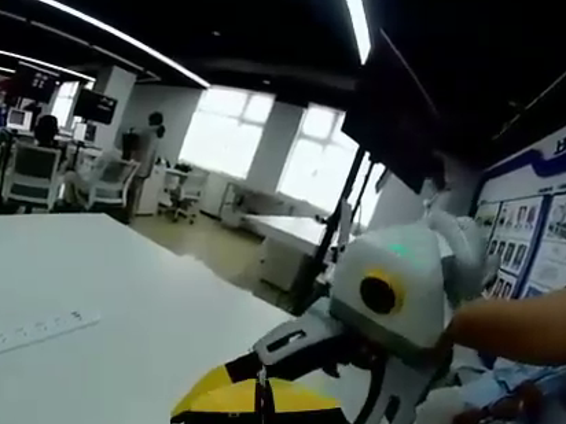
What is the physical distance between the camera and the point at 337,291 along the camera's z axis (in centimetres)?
16.5

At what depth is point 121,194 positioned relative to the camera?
9.226 ft

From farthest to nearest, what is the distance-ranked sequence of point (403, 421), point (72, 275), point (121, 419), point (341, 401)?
point (72, 275) → point (341, 401) → point (121, 419) → point (403, 421)

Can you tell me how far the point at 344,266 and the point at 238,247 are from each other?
13.310 ft

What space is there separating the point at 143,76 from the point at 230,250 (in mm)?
4934

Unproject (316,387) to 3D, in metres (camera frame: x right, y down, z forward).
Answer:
(0.069, 0.331, 0.478)

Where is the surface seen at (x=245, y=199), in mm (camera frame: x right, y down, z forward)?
(-661, -221, 5087)

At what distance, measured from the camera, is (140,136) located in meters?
2.906

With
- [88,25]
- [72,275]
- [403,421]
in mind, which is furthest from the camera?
[88,25]

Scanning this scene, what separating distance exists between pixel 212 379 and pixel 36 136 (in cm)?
251.1

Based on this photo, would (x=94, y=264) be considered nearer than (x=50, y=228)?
Yes

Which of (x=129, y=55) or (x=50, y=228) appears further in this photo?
(x=129, y=55)

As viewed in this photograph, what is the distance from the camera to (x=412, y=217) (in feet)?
14.251

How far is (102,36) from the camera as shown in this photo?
12.248 ft

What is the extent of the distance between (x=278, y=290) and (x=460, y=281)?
3059mm

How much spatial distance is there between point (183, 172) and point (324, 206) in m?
2.424

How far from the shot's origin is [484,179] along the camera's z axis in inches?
147.56

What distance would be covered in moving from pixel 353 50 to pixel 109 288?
374.9cm

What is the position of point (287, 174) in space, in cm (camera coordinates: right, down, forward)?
(8.7, -65.0, 507.0)

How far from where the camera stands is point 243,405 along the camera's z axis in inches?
2.90

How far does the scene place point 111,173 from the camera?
2.631 m

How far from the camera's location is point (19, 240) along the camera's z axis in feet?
1.748

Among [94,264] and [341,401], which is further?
[94,264]
